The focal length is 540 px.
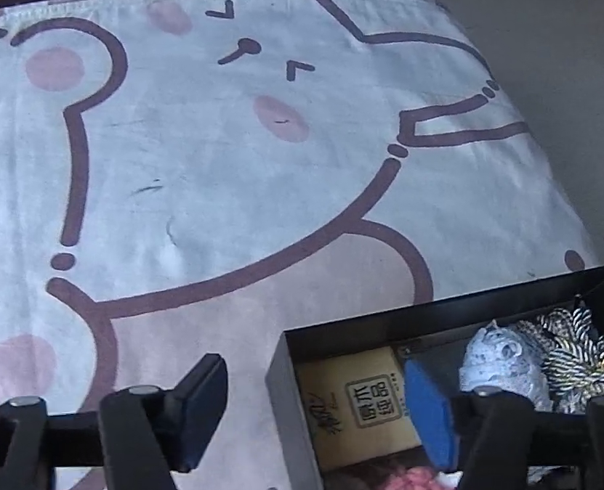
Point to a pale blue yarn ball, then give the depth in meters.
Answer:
(504, 354), 0.257 meters

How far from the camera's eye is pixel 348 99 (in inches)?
15.30

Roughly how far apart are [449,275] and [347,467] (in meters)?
0.14

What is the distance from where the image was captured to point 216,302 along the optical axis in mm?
291

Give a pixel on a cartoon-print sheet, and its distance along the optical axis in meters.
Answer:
[173, 162], 0.334 meters

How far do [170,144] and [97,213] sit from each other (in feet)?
0.22

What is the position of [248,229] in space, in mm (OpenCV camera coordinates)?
(-31, -9, 318)

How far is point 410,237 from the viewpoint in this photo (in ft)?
1.09

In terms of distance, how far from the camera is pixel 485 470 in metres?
0.07

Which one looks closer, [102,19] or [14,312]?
[14,312]

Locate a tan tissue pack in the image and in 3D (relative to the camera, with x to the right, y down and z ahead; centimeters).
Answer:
[365,405], at (3.0, 7.5, 24.4)

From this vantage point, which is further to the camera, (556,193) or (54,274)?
(556,193)

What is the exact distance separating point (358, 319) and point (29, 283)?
0.18 m

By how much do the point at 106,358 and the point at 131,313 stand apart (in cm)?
2.8

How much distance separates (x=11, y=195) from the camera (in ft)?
0.99

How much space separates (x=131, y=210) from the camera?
31.2 centimetres

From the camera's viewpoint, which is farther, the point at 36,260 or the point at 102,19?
the point at 102,19

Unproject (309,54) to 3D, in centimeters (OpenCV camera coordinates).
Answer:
(0.6, -14.9, 40.8)

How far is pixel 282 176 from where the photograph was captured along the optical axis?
1.119ft

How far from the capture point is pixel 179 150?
34.0cm

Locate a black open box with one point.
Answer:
[278, 376]
